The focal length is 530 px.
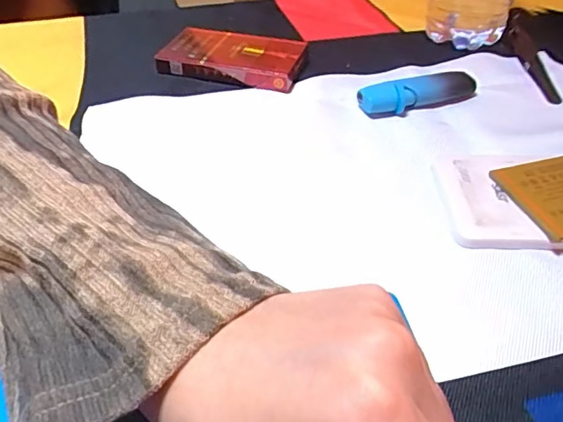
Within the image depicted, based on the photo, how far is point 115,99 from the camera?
34.9 cm

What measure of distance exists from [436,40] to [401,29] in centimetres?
3.1

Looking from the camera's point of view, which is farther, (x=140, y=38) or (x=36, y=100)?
(x=140, y=38)

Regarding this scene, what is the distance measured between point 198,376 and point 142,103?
24.8cm

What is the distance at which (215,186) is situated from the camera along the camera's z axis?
40.6 cm

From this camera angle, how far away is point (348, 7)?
1.564ft

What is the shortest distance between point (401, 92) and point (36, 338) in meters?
0.255

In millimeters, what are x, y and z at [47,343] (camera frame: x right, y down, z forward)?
(-83, 47, 187)

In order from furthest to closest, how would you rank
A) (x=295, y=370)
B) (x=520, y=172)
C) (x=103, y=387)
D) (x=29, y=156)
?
(x=520, y=172) > (x=29, y=156) > (x=103, y=387) > (x=295, y=370)

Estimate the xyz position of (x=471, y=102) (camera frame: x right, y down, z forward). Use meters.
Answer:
(0.128, -0.074, 0.356)

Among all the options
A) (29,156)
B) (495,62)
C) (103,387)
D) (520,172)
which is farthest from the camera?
(495,62)

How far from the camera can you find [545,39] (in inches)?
16.76

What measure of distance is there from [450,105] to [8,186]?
10.69 inches

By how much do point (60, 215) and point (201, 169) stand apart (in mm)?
203

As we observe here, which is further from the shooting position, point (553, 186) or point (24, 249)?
point (553, 186)

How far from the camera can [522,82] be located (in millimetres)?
382

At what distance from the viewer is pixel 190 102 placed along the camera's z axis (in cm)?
36.6

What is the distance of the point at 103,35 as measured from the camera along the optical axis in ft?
1.420

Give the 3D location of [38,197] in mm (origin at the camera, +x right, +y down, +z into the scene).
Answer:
(-96, -5, 207)

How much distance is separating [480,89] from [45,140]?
28.2cm

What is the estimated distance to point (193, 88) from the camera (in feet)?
1.208

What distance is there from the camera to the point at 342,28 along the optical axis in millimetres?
458

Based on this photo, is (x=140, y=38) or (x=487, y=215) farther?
(x=140, y=38)
